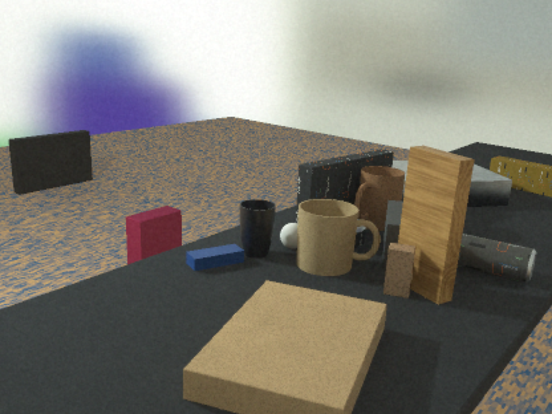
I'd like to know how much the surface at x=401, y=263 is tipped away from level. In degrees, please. 90°.
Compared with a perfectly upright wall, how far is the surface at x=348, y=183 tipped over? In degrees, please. 0°.
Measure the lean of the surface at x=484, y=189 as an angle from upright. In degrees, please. 0°.
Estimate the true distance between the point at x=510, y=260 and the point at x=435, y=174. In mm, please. 207 mm.
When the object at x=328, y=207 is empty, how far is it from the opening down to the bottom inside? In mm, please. 90 mm.
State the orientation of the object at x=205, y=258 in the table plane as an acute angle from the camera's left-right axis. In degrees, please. 30°.
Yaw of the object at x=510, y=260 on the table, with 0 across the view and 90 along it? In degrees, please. 31°.
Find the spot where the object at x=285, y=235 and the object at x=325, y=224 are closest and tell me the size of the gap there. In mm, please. 16 mm.
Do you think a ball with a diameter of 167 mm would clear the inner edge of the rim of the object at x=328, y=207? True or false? False.
